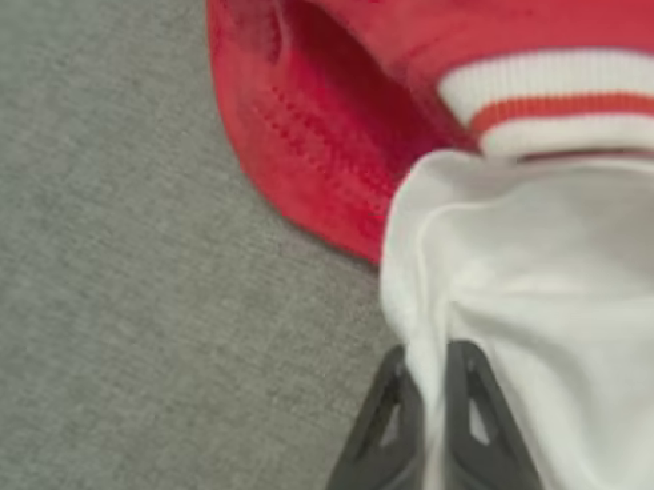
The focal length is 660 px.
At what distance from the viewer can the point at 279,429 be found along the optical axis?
122 mm

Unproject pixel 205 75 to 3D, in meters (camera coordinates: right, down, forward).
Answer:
(-0.030, -0.042, 0.176)

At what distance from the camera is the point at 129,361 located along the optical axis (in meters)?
0.136

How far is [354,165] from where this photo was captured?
0.134 meters

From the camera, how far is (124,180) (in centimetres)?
16.1

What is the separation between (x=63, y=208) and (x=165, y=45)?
0.053 meters

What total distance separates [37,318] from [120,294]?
18 millimetres

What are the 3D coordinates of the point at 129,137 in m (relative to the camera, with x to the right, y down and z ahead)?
(-0.047, -0.025, 0.168)

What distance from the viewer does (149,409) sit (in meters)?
0.129

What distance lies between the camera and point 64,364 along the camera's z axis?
0.138 m

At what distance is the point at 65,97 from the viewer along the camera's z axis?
0.589ft

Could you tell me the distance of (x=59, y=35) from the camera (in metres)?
0.194

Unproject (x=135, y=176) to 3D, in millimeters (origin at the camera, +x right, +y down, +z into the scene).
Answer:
(-44, -15, 161)

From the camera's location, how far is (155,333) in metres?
0.138
